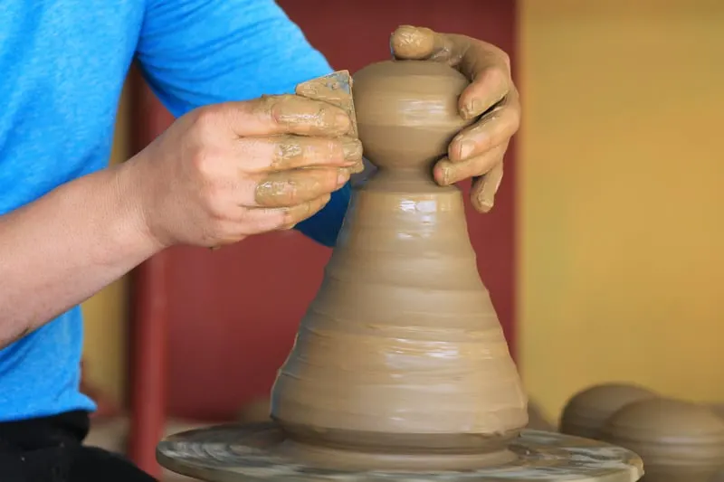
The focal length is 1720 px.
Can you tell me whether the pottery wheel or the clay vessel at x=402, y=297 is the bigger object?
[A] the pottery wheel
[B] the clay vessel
[A] the pottery wheel
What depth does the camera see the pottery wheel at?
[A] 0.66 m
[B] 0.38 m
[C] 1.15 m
[C] 1.15 m
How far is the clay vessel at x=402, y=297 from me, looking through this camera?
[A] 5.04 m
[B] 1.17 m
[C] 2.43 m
[B] 1.17 m
